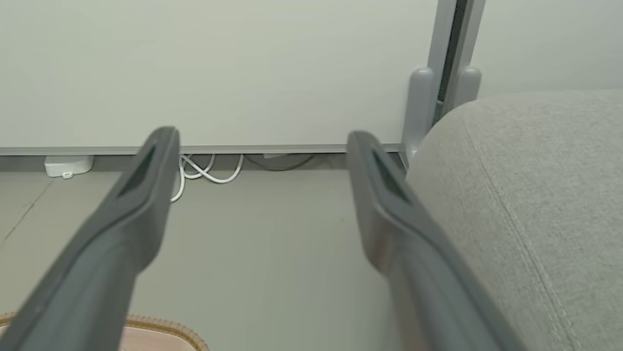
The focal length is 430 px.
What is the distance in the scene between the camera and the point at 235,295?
2.212 feet

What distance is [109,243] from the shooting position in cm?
7.2

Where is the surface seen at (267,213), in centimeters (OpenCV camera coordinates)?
(-8.5, 7.0, 80.7)

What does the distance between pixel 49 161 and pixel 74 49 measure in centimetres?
29.8

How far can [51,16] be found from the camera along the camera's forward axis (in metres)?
0.64

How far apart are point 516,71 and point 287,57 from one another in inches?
15.73

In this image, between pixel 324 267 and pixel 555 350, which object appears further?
pixel 324 267

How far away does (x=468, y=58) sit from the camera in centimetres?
74.0

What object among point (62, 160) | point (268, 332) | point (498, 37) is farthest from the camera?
point (62, 160)

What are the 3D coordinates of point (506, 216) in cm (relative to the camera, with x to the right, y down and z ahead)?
(14.7, 3.0, 34.5)

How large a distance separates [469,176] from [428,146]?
0.10 metres

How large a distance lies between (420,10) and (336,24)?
135 mm

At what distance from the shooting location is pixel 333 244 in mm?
758

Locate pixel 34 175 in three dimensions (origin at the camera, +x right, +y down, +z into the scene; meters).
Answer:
(-0.601, 0.005, 0.867)

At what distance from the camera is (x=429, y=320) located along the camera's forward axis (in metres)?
0.07

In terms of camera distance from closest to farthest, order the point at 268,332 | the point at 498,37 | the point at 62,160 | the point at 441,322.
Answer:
the point at 441,322 < the point at 268,332 < the point at 498,37 < the point at 62,160

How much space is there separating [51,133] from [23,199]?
149 mm

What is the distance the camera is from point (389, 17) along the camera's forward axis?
2.242ft

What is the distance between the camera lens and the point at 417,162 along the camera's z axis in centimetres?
50.8

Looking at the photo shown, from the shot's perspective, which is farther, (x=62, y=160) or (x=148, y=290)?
(x=62, y=160)

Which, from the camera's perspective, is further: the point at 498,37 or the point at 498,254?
the point at 498,37

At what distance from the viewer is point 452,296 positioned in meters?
0.07

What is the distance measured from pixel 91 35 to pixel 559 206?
70.2cm
